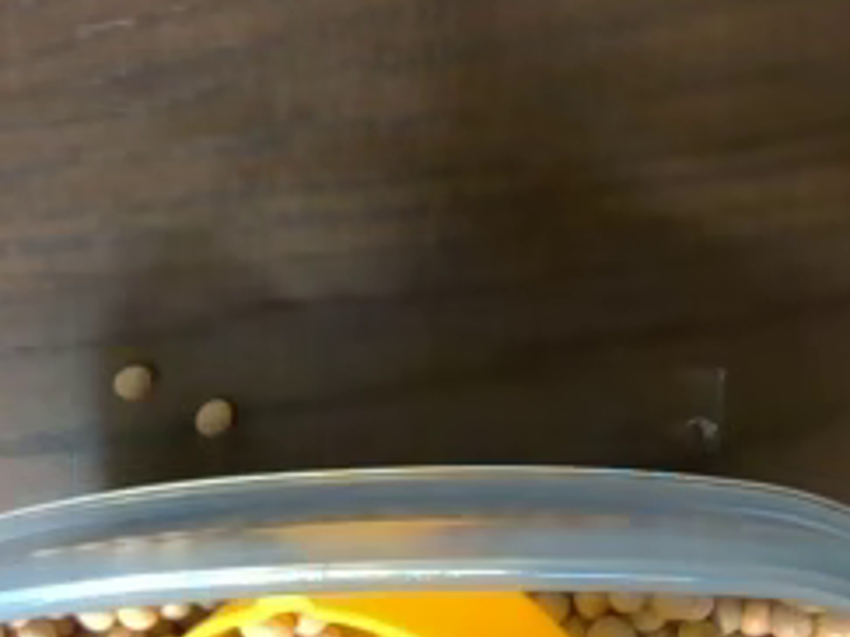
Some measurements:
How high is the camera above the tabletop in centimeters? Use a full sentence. The lens's height over the tabletop is 19.4 cm.
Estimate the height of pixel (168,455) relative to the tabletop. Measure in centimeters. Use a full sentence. Measured up from the tabletop, pixel (168,455) is at 0.0 cm.
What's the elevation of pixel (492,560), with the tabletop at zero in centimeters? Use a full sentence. Measured up from the tabletop, pixel (492,560) is at 7.6 cm.
